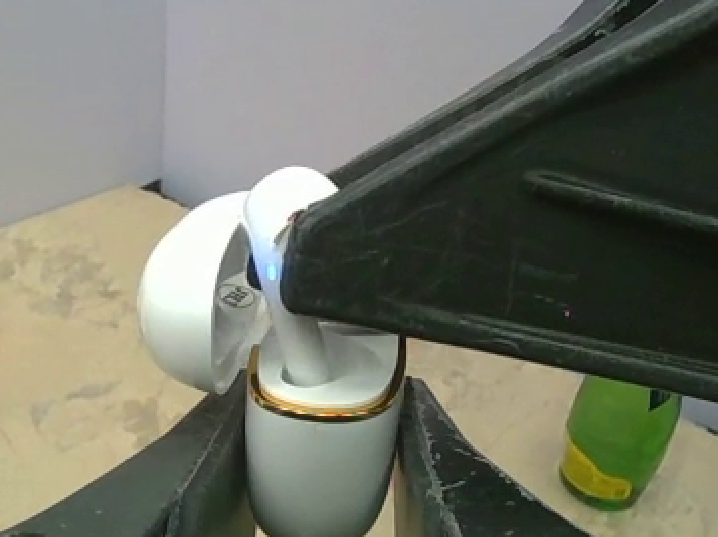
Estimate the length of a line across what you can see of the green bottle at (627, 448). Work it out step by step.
Physical size ≈ 6.2 cm
Edge pixels: (568, 428), (660, 459)
Size in pixels = √((660 - 568)² + (459 - 428)²) = 97 px
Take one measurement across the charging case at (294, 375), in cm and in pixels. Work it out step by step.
Physical size ≈ 5.0 cm
Edge pixels: (191, 213), (379, 508)
Size in pixels = √((379 - 191)² + (508 - 213)²) = 350 px
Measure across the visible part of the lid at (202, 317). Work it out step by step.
Physical size ≈ 2.6 cm
Edge pixels: (186, 215), (214, 392)
Size in pixels = √((214 - 186)² + (392 - 215)²) = 179 px
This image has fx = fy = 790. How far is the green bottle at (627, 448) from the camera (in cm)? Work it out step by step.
Distance = focal length × physical size / size in pixels = 790 × 6.2 / 97 = 50.5 cm
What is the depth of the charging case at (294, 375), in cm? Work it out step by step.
Distance = focal length × physical size / size in pixels = 790 × 5.0 / 350 = 11.3 cm
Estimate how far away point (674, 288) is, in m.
0.112
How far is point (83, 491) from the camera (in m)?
0.090
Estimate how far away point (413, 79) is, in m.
0.731
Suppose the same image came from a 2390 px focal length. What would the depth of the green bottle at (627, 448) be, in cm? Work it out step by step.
Distance = focal length × physical size / size in pixels = 2390 × 6.2 / 97 = 152.8 cm
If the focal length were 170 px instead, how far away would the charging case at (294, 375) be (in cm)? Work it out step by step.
Distance = focal length × physical size / size in pixels = 170 × 5.0 / 350 = 2.4 cm
